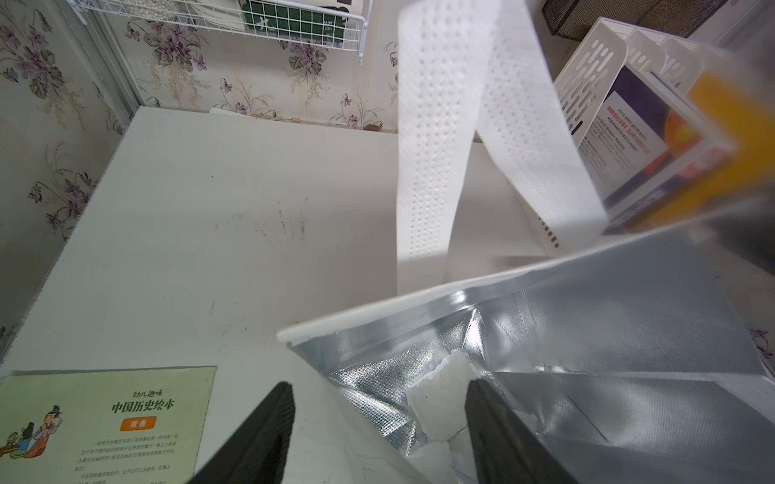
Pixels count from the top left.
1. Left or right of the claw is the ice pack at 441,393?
right
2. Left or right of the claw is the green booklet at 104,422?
left
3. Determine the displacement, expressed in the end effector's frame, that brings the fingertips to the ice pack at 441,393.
right: 0.070 m, down: 0.214 m and forward: 0.150 m
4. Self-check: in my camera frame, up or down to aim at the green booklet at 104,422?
down
